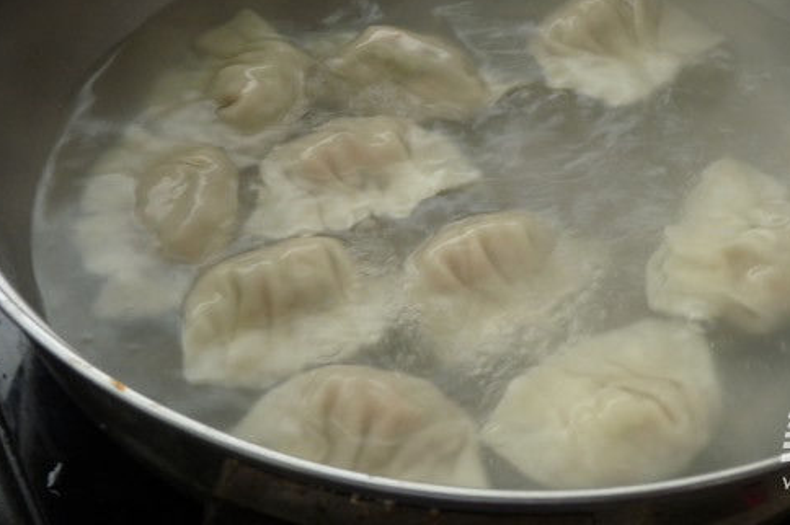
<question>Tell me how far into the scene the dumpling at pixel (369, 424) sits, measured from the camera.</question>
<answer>518 mm</answer>
